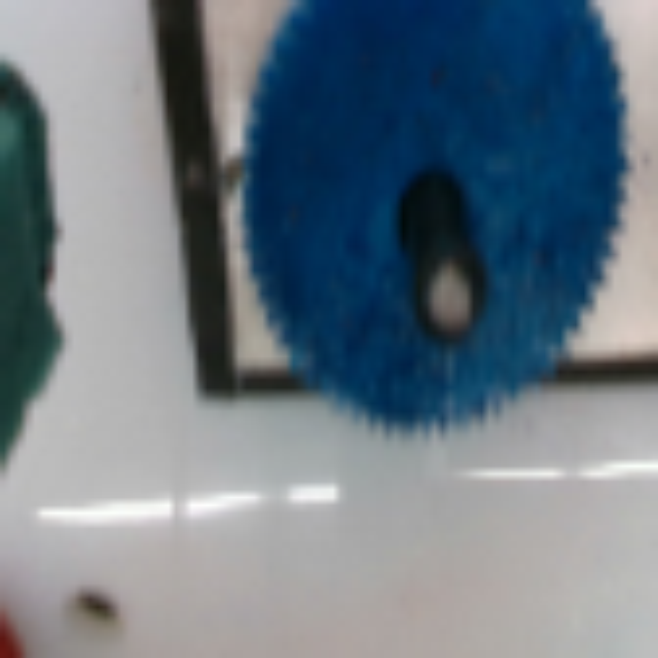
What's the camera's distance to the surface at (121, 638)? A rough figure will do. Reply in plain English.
I'd estimate 16 inches.

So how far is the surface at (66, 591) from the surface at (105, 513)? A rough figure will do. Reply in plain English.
It's about 3 inches.

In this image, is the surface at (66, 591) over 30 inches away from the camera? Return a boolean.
False

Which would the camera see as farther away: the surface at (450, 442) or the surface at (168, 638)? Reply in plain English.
The surface at (168, 638) is deeper.

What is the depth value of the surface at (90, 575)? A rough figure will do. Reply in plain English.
16 inches from the camera.

